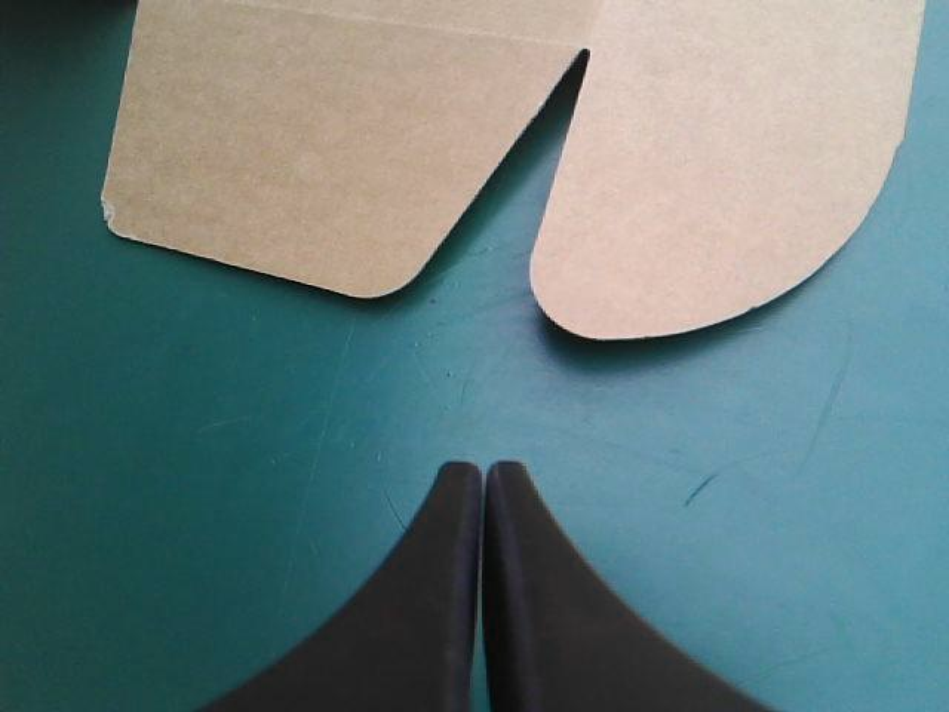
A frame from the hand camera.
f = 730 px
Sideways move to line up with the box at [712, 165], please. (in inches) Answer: 2.7 in right
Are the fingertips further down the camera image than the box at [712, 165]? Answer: yes
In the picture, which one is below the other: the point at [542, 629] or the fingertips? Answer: the point at [542, 629]
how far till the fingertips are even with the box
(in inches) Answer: 4.5 in
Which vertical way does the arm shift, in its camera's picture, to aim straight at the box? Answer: up
